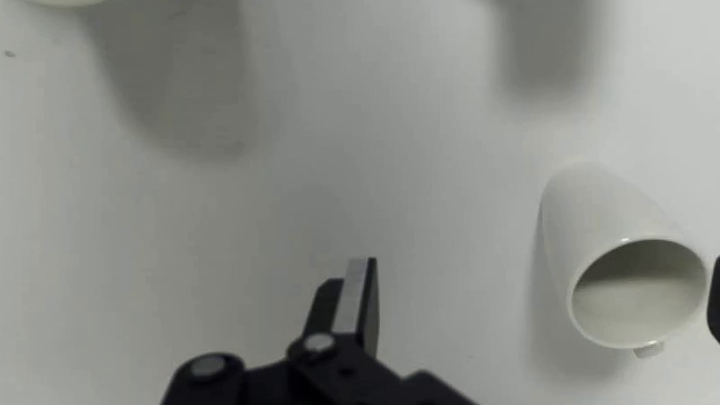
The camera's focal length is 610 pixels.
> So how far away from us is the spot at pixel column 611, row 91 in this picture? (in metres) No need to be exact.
approx. 0.34 metres
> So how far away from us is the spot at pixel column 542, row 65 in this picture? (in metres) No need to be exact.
approx. 0.33 metres
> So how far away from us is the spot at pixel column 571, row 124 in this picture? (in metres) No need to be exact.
approx. 0.35 metres
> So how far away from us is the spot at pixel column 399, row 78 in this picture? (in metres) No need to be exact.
approx. 0.34 metres
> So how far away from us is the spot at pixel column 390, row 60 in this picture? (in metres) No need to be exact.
approx. 0.33 metres
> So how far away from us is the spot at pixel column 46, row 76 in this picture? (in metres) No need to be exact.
approx. 0.34 metres
